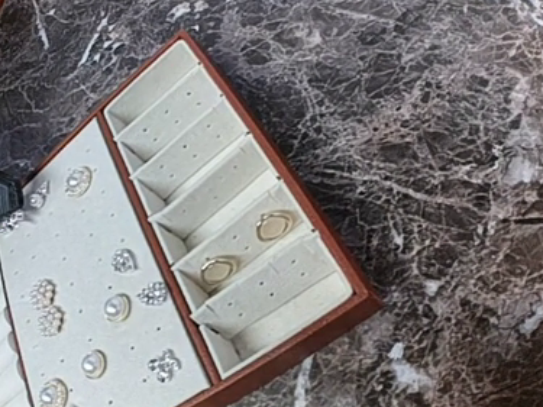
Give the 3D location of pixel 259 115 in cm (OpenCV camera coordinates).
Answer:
(-0.5, -3.9, 22.0)

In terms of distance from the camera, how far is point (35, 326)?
0.20m

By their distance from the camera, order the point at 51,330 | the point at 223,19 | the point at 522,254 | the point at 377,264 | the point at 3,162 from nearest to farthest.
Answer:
the point at 522,254
the point at 377,264
the point at 51,330
the point at 223,19
the point at 3,162

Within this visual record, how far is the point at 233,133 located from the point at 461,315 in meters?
0.11

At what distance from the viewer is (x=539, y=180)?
6.25 inches

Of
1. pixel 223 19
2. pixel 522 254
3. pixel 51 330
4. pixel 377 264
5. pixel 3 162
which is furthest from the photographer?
pixel 3 162

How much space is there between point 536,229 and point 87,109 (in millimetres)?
242

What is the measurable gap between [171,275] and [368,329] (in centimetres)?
7.4

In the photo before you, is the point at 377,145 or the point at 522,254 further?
the point at 377,145

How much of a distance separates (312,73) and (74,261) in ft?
0.44

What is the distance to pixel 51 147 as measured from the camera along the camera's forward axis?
281 mm

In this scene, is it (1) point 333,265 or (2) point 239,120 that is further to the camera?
(2) point 239,120

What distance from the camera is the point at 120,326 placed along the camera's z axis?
0.596 feet

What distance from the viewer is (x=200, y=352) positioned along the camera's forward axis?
0.539 ft

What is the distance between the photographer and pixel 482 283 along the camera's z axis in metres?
0.16

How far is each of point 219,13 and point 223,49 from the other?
1.04 inches

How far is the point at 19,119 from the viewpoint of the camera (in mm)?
311

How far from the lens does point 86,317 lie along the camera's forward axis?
191 millimetres

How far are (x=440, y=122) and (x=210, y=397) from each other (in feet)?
0.43

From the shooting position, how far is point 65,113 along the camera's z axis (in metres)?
0.29

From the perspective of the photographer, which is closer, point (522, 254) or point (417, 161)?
point (522, 254)

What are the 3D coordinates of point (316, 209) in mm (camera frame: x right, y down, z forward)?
(15, 2, 165)

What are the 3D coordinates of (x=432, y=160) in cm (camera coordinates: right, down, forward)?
(6.0, -1.6, 17.9)
